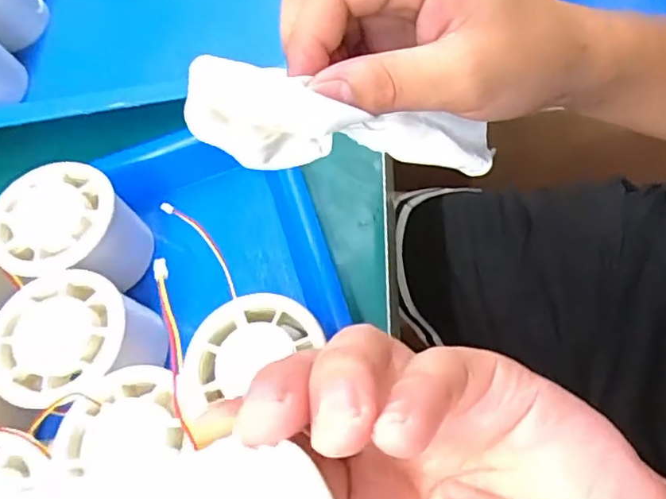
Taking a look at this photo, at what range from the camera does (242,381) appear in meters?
0.258

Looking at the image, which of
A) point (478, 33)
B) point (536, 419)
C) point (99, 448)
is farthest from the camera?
point (99, 448)

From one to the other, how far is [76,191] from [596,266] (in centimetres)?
36.7

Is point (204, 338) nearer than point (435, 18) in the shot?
No

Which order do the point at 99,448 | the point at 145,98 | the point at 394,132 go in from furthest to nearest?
the point at 145,98
the point at 99,448
the point at 394,132

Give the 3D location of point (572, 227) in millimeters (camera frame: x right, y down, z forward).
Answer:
(205, -19, 468)

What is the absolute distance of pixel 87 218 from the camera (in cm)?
30.0

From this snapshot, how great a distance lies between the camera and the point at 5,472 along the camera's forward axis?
0.269 m

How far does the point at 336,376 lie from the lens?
14.1 cm

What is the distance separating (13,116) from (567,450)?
33.8 centimetres

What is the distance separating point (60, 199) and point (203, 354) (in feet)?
0.366

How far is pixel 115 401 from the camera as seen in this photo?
0.268 m

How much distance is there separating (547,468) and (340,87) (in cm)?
13.6

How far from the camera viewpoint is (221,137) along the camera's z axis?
0.629ft

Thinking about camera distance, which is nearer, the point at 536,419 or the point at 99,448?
the point at 536,419

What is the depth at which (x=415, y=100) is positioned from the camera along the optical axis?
0.658ft

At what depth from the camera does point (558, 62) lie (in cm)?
20.5

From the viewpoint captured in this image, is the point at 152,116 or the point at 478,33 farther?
the point at 152,116

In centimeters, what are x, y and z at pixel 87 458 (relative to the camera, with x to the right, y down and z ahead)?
(-9.3, 7.9, 26.3)

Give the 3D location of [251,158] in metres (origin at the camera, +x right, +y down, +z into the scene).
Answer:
(-0.026, -0.032, 0.203)

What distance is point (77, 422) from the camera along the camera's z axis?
268 millimetres

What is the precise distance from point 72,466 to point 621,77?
27.5 centimetres

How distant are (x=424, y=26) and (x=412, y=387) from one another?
132 mm
